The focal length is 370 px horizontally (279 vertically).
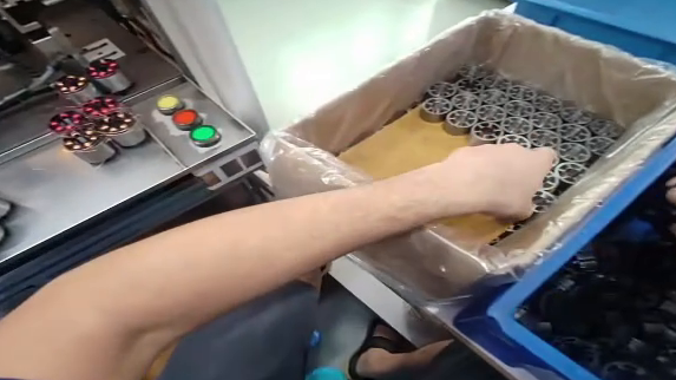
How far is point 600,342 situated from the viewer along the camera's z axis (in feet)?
1.037

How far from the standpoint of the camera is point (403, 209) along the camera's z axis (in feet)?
0.798

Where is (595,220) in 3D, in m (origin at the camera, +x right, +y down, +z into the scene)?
(0.202, 0.032, 0.297)

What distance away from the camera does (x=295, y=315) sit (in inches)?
15.65

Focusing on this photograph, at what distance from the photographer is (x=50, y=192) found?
397mm

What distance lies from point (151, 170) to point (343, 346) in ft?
3.089

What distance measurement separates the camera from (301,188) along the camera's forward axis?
0.337 meters

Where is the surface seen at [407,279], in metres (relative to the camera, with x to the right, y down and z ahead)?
(0.067, 0.115, 0.356)

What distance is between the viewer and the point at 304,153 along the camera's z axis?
33.4 cm

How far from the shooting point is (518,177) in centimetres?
29.0

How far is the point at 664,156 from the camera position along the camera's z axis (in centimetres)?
33.9

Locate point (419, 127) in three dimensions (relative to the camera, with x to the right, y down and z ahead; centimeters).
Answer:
(10.5, -10.5, 48.9)

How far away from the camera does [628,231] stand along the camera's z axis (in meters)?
0.455

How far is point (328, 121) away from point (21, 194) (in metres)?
0.354
